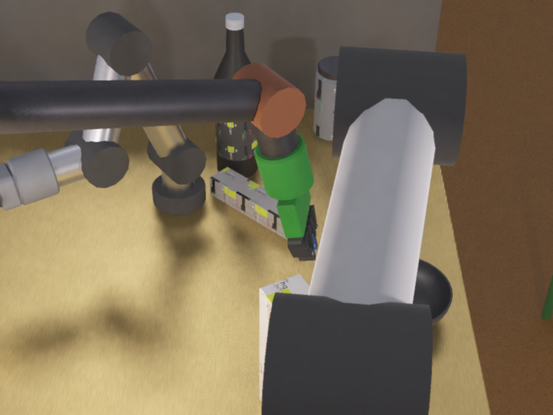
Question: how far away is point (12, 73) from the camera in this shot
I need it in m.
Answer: 1.85 m

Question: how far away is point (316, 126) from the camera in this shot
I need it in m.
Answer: 1.69 m

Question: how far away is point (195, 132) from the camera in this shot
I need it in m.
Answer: 1.71 m

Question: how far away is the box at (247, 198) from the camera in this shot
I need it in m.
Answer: 1.49 m

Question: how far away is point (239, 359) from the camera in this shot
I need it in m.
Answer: 1.25 m

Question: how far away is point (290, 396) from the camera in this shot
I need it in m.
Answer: 0.44 m

